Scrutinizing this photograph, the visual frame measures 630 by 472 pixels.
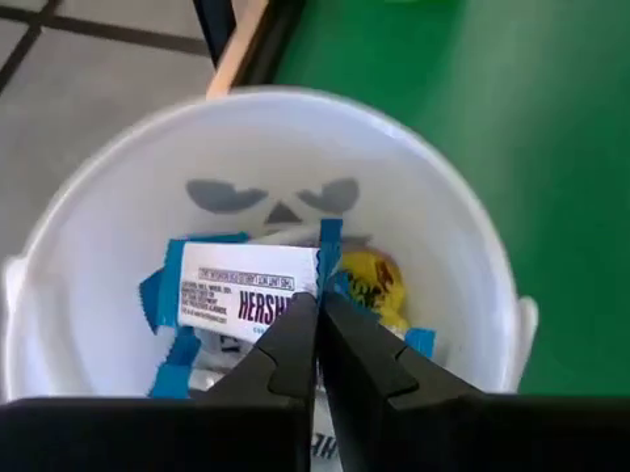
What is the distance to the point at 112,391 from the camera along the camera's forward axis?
5.77 inches

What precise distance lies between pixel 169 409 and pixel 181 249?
128 millimetres

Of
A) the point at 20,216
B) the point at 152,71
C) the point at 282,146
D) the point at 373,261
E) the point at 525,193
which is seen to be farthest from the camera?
the point at 152,71

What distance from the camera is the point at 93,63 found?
1.44m

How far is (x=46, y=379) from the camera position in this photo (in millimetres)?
124

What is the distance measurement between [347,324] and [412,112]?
223 mm

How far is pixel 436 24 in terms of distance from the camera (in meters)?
0.30

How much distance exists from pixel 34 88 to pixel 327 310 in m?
1.74

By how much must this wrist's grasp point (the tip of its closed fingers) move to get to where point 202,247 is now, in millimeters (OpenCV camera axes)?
(-40, -16, 33)

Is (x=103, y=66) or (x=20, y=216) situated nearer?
(x=20, y=216)

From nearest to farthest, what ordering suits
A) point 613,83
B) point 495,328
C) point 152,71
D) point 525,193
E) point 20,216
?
1. point 495,328
2. point 525,193
3. point 613,83
4. point 20,216
5. point 152,71

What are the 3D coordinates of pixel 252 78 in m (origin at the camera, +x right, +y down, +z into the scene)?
(-0.042, -0.105, 0.279)

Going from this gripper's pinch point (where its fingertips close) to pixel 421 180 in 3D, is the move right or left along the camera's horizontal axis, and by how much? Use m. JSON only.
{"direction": "right", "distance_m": 0.033}

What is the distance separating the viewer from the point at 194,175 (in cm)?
17.0

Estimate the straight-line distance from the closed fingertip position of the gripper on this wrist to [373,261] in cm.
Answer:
8.6

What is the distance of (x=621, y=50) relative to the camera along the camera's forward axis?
286mm

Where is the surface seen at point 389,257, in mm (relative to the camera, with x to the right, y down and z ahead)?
(32, 10, 190)

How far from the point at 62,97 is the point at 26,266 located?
5.123ft

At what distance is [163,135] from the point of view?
0.15 meters

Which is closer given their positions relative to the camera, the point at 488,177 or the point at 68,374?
the point at 68,374

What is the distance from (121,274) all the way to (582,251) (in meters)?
0.23

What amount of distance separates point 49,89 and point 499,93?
159.4 cm

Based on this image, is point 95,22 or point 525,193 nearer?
point 525,193

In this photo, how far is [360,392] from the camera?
2.76 inches

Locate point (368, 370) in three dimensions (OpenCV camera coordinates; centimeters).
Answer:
(0.8, 2.1, 6.7)

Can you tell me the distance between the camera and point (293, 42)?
0.30m

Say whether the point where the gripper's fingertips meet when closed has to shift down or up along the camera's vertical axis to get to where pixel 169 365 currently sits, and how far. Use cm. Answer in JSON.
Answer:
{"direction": "down", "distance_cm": 3.1}
